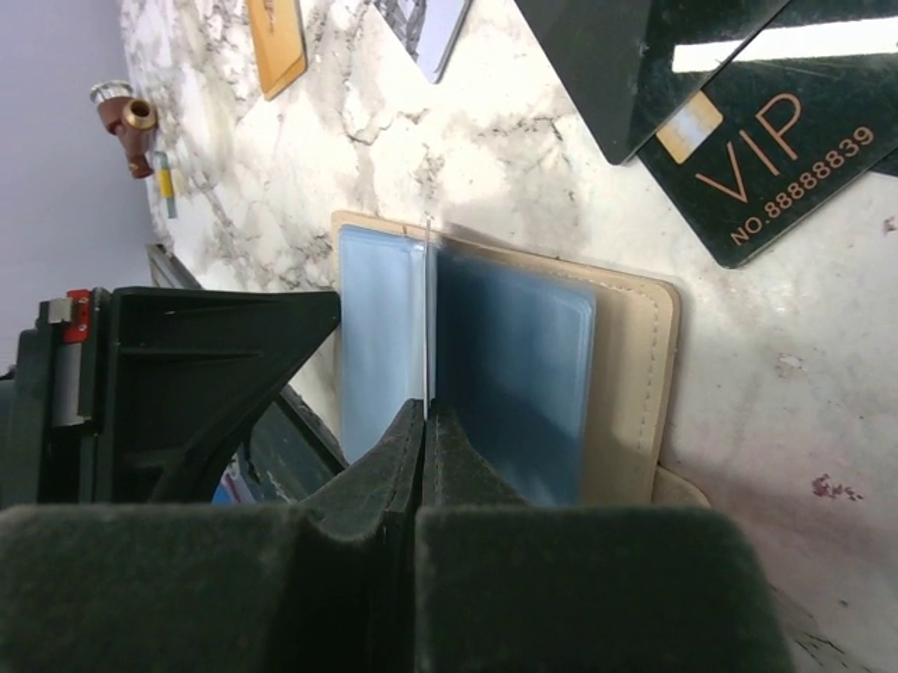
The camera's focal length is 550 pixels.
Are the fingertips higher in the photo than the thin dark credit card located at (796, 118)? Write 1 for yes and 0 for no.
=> 0.
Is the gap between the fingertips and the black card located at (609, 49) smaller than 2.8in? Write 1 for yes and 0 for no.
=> 0
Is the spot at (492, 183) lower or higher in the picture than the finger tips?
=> Higher.
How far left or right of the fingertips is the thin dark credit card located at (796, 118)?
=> Right by 6.0cm.
